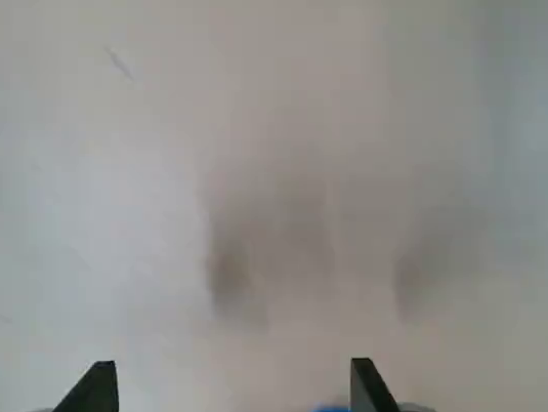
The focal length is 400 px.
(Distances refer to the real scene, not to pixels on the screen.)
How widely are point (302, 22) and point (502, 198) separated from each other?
0.392ft

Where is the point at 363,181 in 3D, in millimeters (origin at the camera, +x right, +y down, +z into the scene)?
(41, -11, 186)

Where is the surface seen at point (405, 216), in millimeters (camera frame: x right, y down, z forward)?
(61, 5, 188)

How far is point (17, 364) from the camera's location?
0.215 meters

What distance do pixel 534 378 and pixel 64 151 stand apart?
0.258 m

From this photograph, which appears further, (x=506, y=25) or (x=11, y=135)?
(x=11, y=135)

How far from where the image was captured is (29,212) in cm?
19.8

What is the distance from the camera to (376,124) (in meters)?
0.181

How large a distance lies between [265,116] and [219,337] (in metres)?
0.115

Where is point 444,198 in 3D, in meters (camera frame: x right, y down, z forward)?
(0.078, -0.003, 0.185)

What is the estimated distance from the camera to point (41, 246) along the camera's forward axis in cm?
20.1

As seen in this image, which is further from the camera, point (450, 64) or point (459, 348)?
point (459, 348)

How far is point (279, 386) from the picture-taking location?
20.7 centimetres

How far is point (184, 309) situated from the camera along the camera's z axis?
0.203m

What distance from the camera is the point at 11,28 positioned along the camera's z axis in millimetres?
183

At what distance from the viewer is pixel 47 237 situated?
0.657 ft

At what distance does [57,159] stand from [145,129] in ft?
0.157

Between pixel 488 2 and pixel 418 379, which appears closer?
pixel 488 2

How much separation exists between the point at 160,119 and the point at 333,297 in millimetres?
120

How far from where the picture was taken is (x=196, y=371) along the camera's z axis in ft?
0.684

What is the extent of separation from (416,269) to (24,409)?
232 millimetres
